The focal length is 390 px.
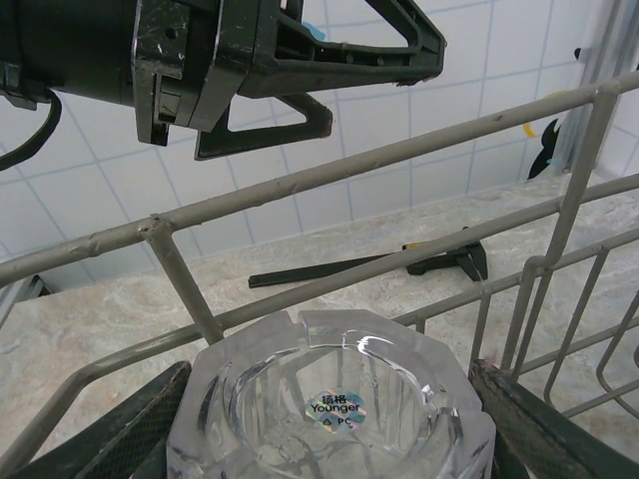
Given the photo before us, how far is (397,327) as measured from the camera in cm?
9.3

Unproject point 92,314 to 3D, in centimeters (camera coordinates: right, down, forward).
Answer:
(-24.2, 7.8, 40.6)

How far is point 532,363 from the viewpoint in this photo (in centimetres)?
21.7

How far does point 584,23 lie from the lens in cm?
43.6

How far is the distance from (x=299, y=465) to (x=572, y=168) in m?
0.59

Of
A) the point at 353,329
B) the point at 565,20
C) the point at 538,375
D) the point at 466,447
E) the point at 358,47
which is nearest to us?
the point at 466,447

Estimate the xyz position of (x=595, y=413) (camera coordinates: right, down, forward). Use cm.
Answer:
(18.6, 11.9, 26.4)

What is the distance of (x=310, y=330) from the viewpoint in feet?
0.30

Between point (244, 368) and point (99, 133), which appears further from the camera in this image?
point (99, 133)

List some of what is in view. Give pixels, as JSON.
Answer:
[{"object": "clear faceted glass", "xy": [329, 400]}, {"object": "black caliper", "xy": [324, 271]}]

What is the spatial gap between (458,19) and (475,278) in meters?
0.27

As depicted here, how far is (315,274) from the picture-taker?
0.40 m

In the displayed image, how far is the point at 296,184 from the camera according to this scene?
9.0cm

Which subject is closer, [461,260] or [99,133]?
[461,260]

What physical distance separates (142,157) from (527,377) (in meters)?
0.42

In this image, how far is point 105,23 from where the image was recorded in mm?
116

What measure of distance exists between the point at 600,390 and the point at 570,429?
27.9cm

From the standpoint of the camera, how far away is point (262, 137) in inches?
8.41
